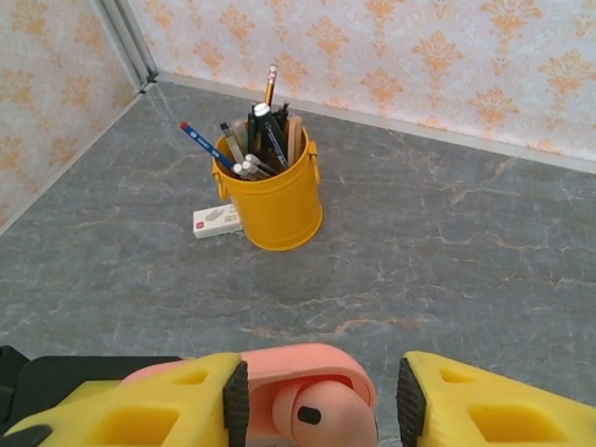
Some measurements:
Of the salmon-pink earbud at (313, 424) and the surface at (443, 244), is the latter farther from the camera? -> yes
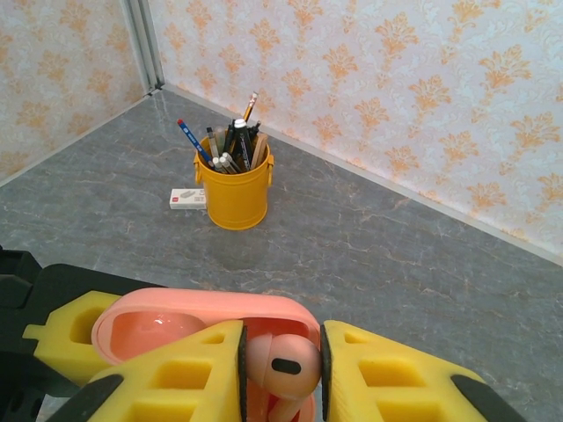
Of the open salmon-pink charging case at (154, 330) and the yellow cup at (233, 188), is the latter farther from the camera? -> yes
